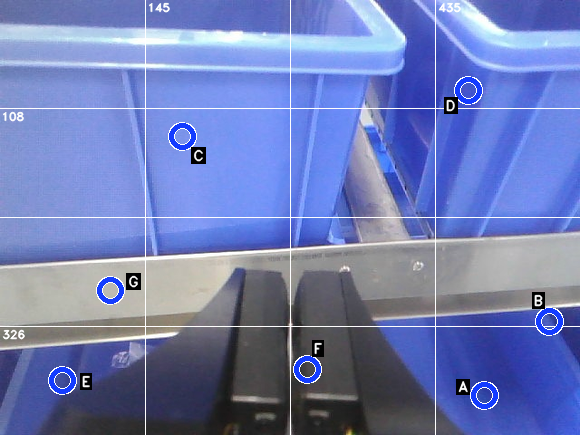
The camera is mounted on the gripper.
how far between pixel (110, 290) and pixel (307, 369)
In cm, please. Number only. 27.0
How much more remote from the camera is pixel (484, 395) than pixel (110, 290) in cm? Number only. 49.4
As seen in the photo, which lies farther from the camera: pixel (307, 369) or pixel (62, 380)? pixel (62, 380)
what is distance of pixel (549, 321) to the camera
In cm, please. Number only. 74.0
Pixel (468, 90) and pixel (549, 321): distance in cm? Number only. 62.1
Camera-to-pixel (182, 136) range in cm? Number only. 25.9
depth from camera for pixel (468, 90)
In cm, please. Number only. 28.2
